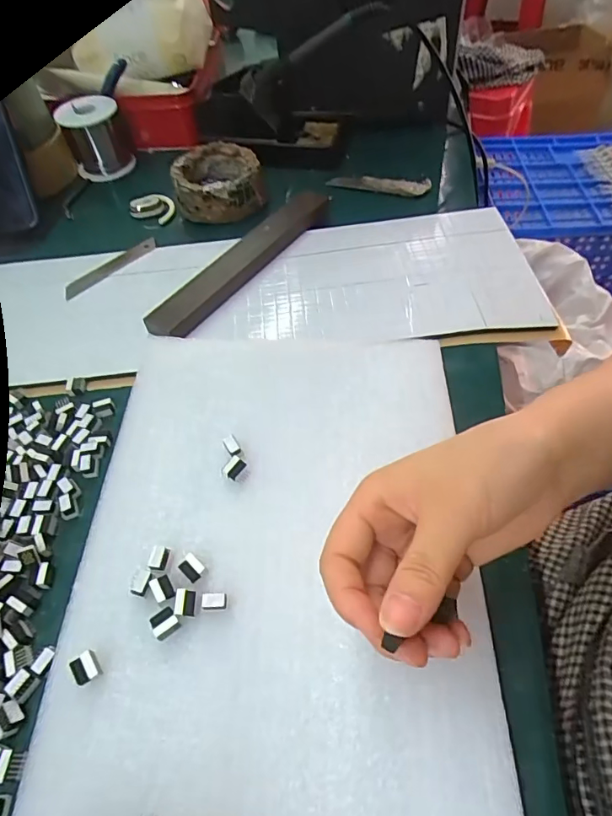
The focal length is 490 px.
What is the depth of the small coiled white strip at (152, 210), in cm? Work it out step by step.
Endpoints: (129, 202), (175, 214)
Real span ~ 4.7 cm
Apparent span = sqrt((175 - 129)**2 + (214 - 202)**2) = 48 px
Distance from the camera = focal length * real span / apparent span = 490 * 4.7 / 48 = 48.0 cm
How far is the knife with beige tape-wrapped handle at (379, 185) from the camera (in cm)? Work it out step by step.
Endpoints: (326, 184), (431, 188)
Real span ~ 10.6 cm
Apparent span = sqrt((431 - 326)**2 + (188 - 184)**2) = 105 px
Distance from the camera = focal length * real span / apparent span = 490 * 10.6 / 105 = 49.5 cm
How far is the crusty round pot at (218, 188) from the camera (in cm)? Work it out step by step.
Endpoints: (171, 181), (263, 181)
Real span ~ 9.0 cm
Apparent span = 263 - 171 = 92 px
Distance from the camera = focal length * real span / apparent span = 490 * 9.0 / 92 = 47.9 cm
